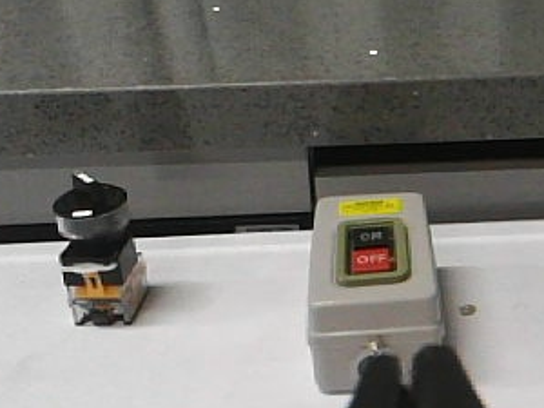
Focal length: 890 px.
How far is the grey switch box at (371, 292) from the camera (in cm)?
38.4
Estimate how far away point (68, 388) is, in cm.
41.0
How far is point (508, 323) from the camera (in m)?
0.445
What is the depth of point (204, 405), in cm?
39.7
